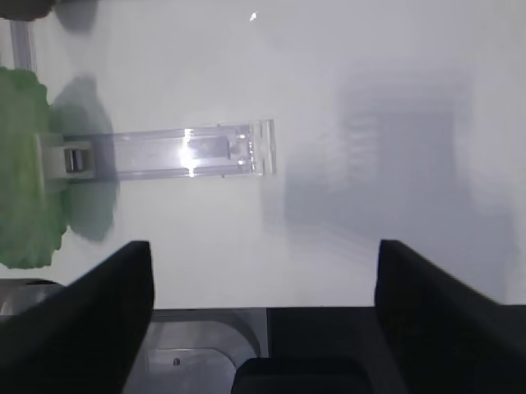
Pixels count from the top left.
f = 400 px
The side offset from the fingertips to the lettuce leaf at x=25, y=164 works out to 13.6 cm left.
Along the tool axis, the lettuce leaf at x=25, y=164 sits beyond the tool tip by 11.5 cm.
